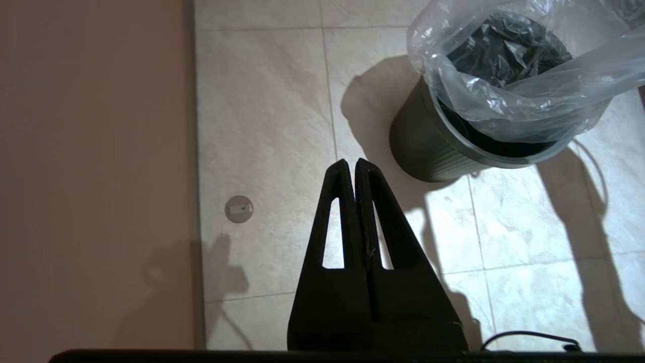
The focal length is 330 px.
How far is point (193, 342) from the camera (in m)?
0.583
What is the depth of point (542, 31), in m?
0.500
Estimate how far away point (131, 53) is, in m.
0.589
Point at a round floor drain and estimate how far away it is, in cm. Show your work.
Position in the image: (238, 210)
Opposite edges: (229, 199), (248, 219)
Size in the image = √((248 - 229)² + (219 - 199)²) = 28 px
True size ≈ 5.9 cm
Distance = focal length · true size / size in the image = 330 · 5.9 / 28 = 69.5 cm
